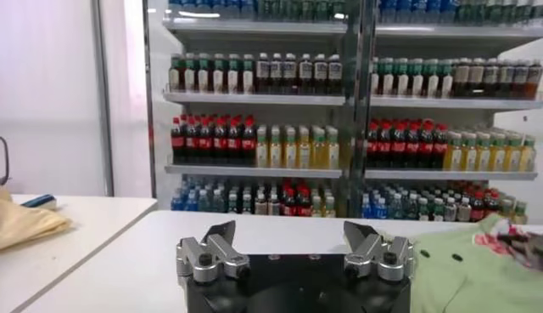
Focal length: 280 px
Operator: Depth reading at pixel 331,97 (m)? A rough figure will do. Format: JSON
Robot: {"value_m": 1.3}
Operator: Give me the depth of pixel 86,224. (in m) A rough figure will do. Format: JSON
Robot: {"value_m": 0.5}
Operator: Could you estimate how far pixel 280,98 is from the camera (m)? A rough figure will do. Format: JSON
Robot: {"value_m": 1.3}
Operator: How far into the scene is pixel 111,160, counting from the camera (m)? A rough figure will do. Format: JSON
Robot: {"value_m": 2.1}
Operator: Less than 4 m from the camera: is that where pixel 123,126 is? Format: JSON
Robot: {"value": true}
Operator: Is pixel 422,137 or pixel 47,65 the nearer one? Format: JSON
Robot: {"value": "pixel 422,137"}
